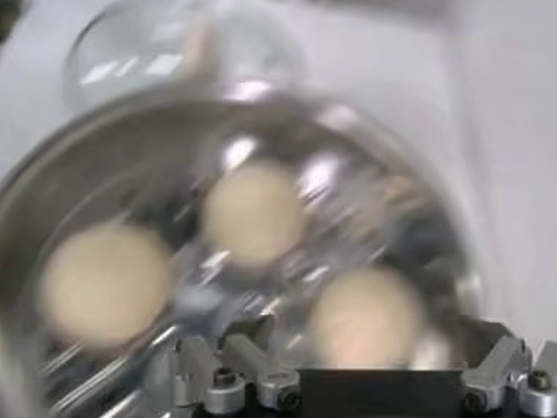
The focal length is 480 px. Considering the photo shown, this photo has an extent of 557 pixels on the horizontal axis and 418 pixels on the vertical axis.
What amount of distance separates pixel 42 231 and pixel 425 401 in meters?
0.269

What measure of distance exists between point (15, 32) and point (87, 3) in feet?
0.313

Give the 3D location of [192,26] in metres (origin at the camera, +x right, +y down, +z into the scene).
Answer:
(-0.096, -0.208, 0.562)

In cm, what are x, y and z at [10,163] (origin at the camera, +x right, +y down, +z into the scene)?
(-27.5, -4.7, 53.5)

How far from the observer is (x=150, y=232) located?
35.1 cm

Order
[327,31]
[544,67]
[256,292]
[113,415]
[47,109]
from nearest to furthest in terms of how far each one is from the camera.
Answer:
[113,415] → [256,292] → [544,67] → [47,109] → [327,31]

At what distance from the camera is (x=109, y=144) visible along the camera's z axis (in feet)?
1.095

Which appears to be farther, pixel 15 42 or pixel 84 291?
pixel 15 42

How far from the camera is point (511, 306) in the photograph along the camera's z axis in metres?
0.517

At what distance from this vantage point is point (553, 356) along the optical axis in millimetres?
153

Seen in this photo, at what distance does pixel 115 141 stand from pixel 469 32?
1.880 ft

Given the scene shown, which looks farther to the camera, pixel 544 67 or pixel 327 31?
pixel 327 31

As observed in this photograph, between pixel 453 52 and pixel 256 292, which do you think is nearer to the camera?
pixel 256 292

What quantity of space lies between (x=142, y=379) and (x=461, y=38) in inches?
25.84

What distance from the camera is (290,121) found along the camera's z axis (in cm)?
36.2

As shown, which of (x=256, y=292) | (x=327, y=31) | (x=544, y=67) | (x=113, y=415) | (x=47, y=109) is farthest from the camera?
(x=327, y=31)

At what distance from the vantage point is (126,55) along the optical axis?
2.037 feet

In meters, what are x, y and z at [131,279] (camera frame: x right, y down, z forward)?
(-0.089, 0.043, 0.306)

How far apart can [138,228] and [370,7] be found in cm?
102.2

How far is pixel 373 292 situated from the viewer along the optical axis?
30.3cm

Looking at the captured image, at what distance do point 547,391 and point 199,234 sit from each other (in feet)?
0.878

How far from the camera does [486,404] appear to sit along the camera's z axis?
0.138 metres

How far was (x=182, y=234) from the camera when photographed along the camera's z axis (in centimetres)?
35.9
